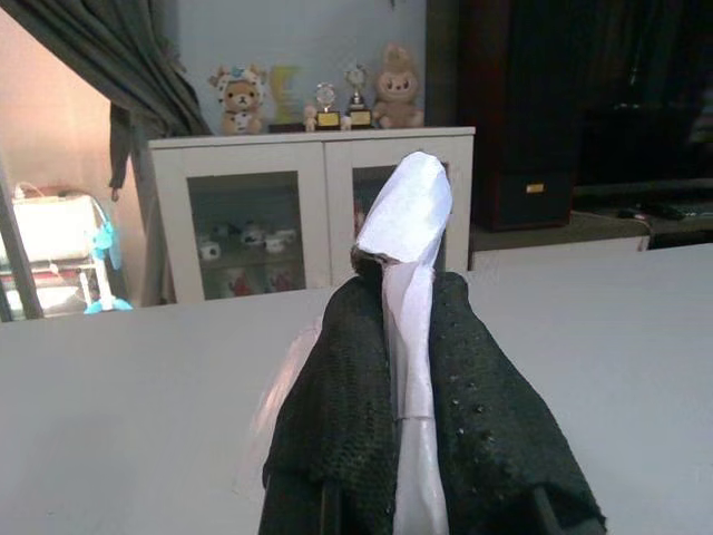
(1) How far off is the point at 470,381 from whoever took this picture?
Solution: 6.1 cm
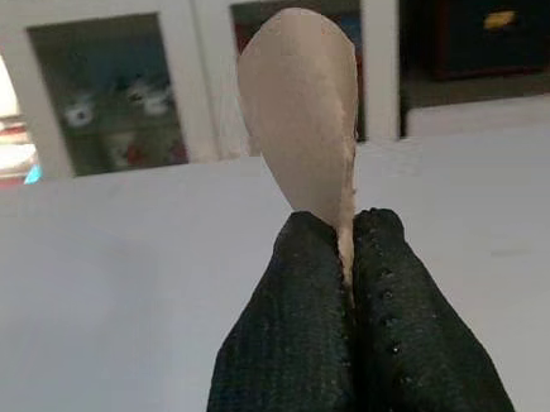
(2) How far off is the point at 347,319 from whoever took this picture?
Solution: 6.8 cm
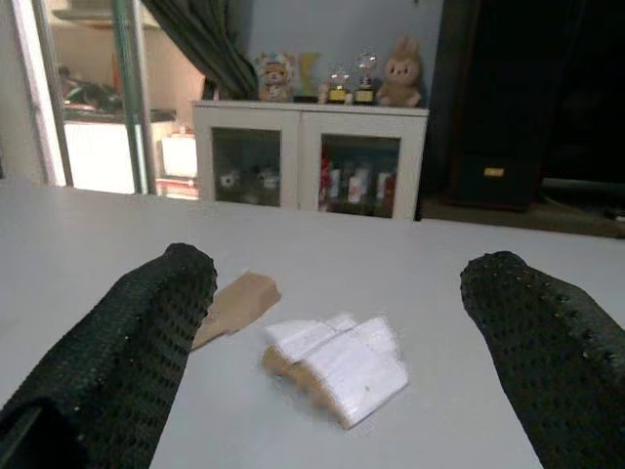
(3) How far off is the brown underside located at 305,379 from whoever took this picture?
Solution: 28.3 cm
